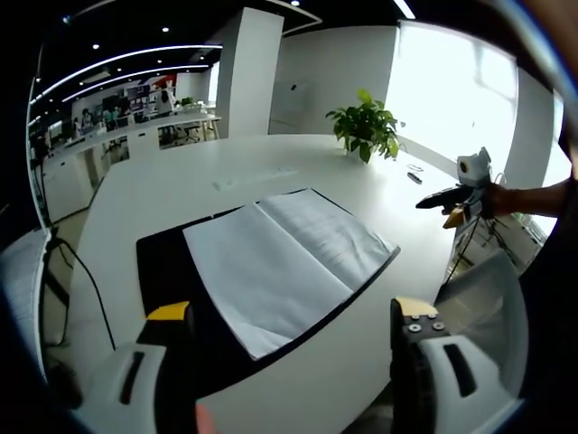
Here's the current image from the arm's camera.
<question>Work out how far the surface at (445, 214) is from the camera's viewpoint. Use millimetres. Number only.</question>
<answer>318</answer>
<question>which is deeper the surface at (390, 81) or the surface at (330, 199)</question>
<answer>surface at (390, 81)</answer>
<question>Which one is more in the foreground, the surface at (328, 349) or the surface at (266, 207)?</question>
<answer>surface at (328, 349)</answer>
<question>How far from the surface at (427, 191) is the surface at (328, 349)? Use millimetres. Number only.</question>
<answer>905</answer>
<question>Please tell me the depth of the surface at (427, 191) as seen from the camera. Use millimetres. Number only.</question>
<answer>774</answer>
<question>Depth reading at the surface at (402, 204)? Use millimetres. Number only.</question>
<answer>583</answer>
<question>Measure the surface at (330, 199) to the surface at (402, 204), straight line. Use millimetres. Number only.</question>
<answer>276</answer>
